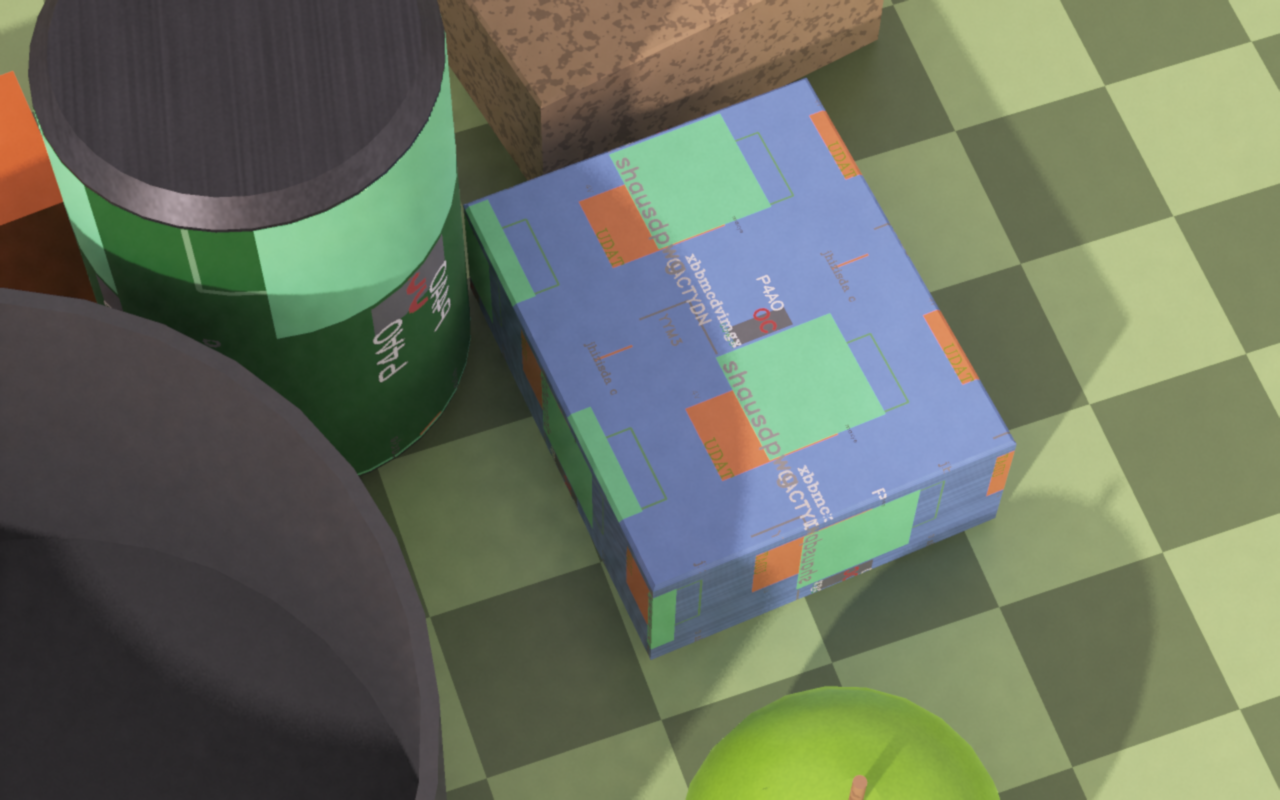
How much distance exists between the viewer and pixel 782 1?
22.96 inches

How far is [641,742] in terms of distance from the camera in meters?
0.54

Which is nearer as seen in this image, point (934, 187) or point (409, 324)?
point (409, 324)

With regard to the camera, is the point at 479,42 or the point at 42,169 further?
the point at 479,42

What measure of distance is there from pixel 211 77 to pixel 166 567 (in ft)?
0.38

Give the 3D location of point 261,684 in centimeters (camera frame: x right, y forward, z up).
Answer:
(-7.5, 54.2, -5.6)

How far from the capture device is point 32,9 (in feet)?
2.04

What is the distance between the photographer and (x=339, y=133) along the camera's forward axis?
47.6 centimetres

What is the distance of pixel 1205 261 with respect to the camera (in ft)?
1.95

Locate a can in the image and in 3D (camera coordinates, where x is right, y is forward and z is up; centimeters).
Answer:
[271,193], at (-6.3, 47.0, 3.5)

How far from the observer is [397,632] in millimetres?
473

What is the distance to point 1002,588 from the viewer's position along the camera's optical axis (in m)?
0.56

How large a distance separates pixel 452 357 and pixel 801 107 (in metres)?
0.09

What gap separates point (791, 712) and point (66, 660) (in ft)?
0.49

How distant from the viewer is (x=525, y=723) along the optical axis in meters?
0.54

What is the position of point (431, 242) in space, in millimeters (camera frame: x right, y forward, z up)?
(-39, 514, 29)

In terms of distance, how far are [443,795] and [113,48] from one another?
0.14 m

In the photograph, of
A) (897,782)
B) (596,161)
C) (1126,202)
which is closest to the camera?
(897,782)
